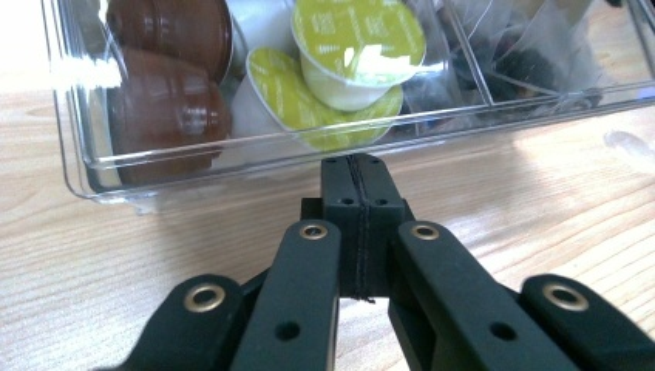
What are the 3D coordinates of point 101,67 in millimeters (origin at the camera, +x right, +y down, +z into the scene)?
(-66, -34, 96)

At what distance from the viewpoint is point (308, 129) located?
118mm

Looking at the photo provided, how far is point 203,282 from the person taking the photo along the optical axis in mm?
63

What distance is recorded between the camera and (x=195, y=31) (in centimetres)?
12.9

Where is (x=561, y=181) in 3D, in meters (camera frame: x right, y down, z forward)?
(0.168, -0.003, 0.239)

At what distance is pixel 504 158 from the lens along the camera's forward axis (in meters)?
0.243

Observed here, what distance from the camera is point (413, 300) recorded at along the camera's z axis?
2.93 inches

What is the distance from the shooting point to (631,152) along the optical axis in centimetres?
27.5

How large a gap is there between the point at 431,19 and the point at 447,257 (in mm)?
145

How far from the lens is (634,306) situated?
18.8cm

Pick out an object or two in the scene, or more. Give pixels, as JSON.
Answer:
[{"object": "box wall", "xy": [232, 166]}]

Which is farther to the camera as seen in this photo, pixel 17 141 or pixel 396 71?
pixel 17 141

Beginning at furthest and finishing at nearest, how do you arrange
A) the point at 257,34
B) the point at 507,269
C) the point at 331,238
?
the point at 507,269, the point at 257,34, the point at 331,238

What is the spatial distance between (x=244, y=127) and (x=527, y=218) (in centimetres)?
18.7

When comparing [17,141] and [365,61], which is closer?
[365,61]

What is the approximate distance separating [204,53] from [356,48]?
6.0cm

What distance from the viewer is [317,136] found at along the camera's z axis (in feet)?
0.387

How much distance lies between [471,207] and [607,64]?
10.7 centimetres
